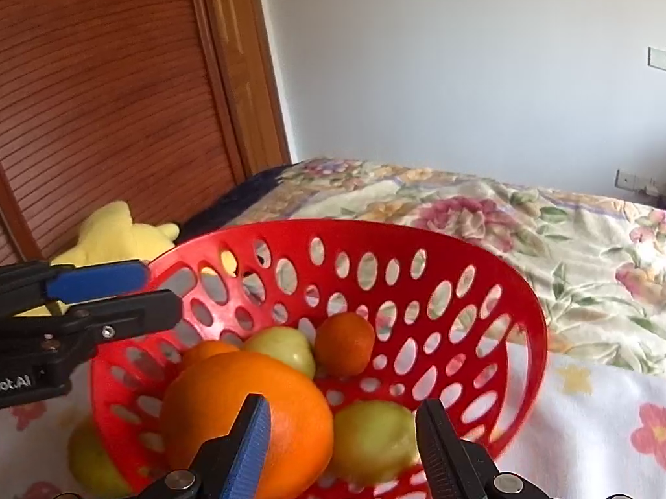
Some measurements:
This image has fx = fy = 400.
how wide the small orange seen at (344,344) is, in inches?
Approx. 1.6 in
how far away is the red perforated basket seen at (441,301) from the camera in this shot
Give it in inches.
Approx. 10.2 in
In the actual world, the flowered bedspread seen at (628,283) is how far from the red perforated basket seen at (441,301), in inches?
Approx. 27.9 in
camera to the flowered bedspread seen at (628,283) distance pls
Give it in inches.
Approx. 27.6 in
